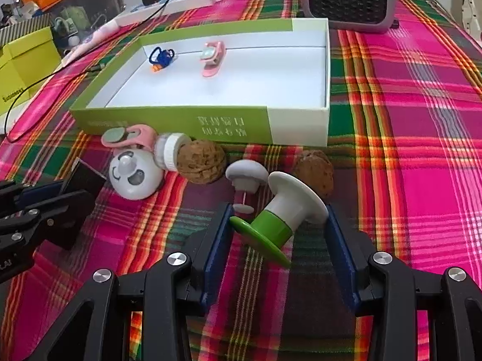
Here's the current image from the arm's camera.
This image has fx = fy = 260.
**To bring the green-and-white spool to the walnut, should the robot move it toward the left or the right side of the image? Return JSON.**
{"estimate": "left"}

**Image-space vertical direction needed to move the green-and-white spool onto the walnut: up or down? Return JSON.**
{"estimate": "up"}

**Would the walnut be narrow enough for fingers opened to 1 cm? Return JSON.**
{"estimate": false}

